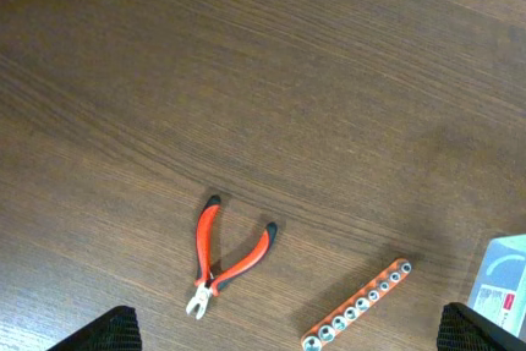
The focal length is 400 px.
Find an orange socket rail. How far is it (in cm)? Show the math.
Pixel: (371, 294)
Edges: (304, 350), (407, 260)
Apparent size = sqrt((407 - 304)**2 + (350 - 260)**2) = 137 px
Actual size ~ 12.4 cm
Depth = focal length * actual size / apparent size = 400 * 12.4 / 137 = 36.2 cm
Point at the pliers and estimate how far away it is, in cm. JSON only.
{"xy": [211, 284], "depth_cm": 35.9}
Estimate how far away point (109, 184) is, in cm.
37.8
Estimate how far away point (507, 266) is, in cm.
32.9
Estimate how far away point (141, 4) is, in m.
0.404
